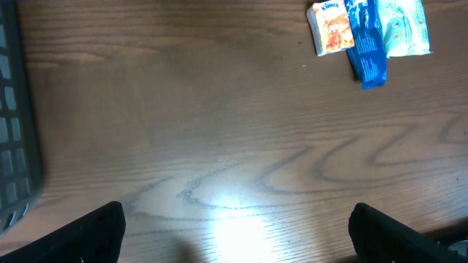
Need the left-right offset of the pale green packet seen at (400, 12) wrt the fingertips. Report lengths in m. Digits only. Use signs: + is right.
0.261
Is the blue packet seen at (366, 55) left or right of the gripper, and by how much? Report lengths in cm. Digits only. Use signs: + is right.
20.3
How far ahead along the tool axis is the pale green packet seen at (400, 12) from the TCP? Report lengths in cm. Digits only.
34.9
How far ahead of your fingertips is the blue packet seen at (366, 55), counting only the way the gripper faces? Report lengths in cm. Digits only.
31.0
